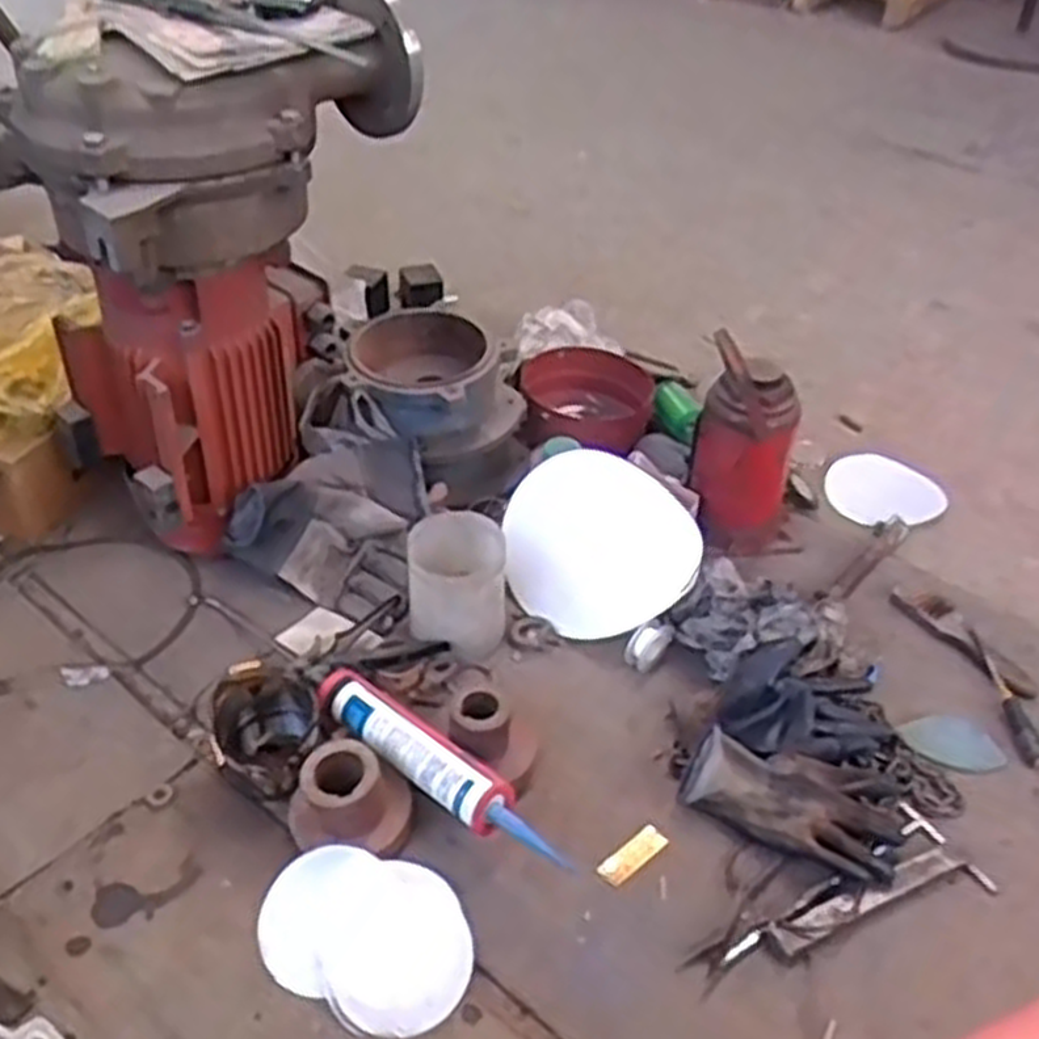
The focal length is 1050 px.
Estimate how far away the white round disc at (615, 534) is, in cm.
132.3
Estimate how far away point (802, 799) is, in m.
1.02
